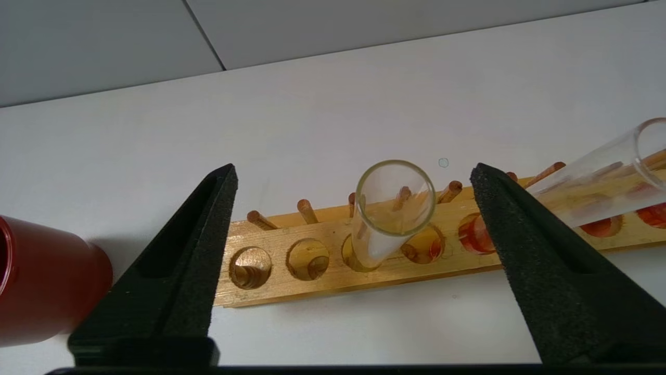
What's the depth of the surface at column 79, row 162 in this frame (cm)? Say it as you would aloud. Thirty-one centimetres
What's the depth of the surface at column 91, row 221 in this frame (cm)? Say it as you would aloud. Twenty-nine centimetres
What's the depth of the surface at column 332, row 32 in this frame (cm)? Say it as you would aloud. Thirty centimetres
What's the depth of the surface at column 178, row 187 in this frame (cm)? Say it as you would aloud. Thirty centimetres
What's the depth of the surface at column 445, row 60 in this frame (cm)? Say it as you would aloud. Thirty-two centimetres
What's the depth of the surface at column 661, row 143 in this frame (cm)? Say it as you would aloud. Eight centimetres
